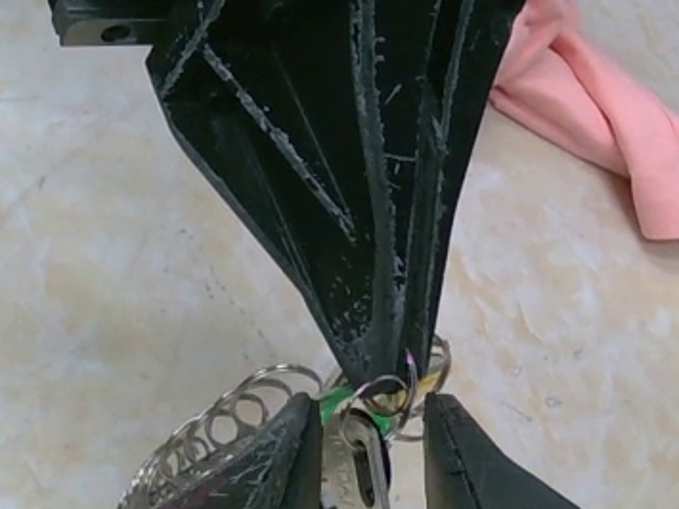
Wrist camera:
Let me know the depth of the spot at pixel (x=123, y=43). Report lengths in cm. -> 16.1 cm.
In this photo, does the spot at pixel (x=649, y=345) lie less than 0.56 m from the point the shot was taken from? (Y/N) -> Y.
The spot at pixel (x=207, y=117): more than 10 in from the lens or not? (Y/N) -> N.
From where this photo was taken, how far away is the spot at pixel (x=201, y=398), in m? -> 0.297 m.
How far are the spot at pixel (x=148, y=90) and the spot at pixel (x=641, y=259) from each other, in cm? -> 30.5 cm.
